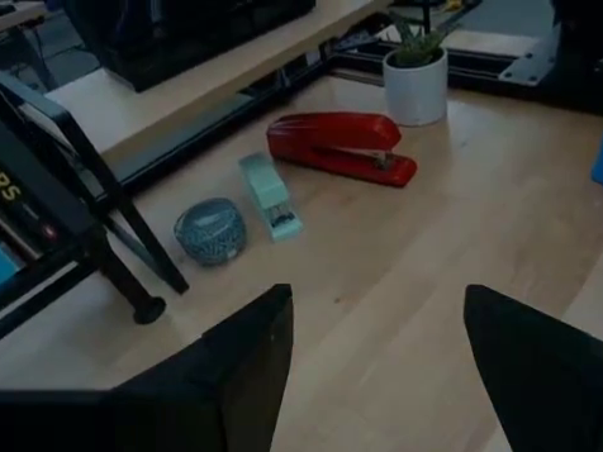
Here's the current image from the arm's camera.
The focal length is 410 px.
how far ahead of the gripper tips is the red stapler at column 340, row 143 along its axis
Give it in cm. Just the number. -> 34.3
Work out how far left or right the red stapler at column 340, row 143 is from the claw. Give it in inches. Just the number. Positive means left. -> 0.5
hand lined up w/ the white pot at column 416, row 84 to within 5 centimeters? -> no
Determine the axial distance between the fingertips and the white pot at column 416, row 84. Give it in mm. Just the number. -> 395
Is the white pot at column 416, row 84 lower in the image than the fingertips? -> no
